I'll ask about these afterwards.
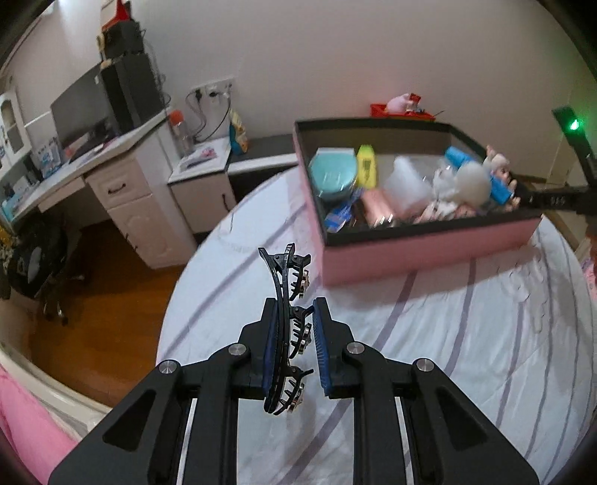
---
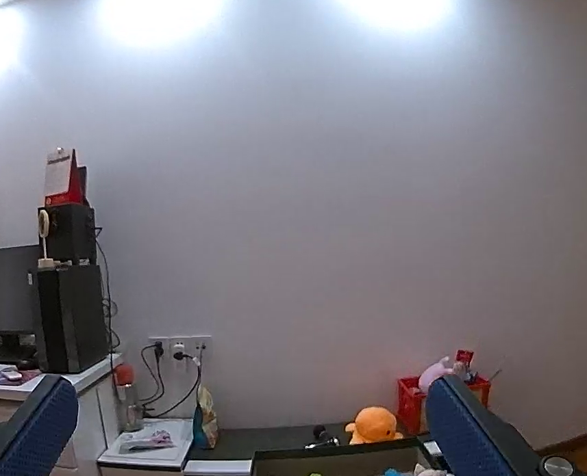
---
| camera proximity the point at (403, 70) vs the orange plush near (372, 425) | the orange plush near (372, 425) |
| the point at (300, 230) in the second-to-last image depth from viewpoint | 22.7 cm |
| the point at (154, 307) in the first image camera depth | 98.5 cm |
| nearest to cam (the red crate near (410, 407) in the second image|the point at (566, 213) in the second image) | the red crate near (410, 407) in the second image |
